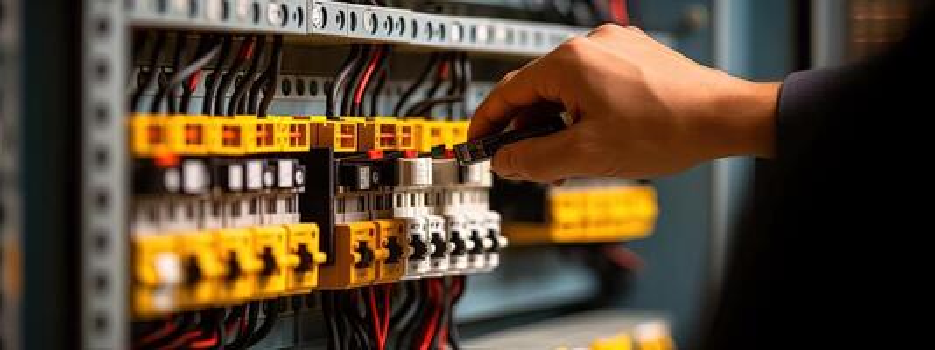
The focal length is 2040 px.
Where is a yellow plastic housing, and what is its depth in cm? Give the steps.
Location: (154, 275)
Edges: (153, 315), (156, 235)
Size in the image = √((156 - 153)² + (315 - 235)²) = 80 px
True size ≈ 3.8 cm
Distance = focal length · true size / size in the image = 2040 · 3.8 / 80 = 96.9 cm
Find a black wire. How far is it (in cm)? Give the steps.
Location: (272, 77)
Edges: (263, 116), (281, 35)
Size in the image = √((281 - 263)² + (116 - 35)²) = 83 px
True size ≈ 4.4 cm
Distance = focal length · true size / size in the image = 2040 · 4.4 / 83 = 108.1 cm
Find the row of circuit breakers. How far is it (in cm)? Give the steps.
Location: (302, 209)
Edges: (133, 216), (487, 198)
Size in the image = √((487 - 133)² + (216 - 198)²) = 354 px
True size ≈ 18.1 cm
Distance = focal length · true size / size in the image = 2040 · 18.1 / 354 = 104.3 cm
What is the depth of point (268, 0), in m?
1.02
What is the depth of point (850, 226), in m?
0.74
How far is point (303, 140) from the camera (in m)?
1.06
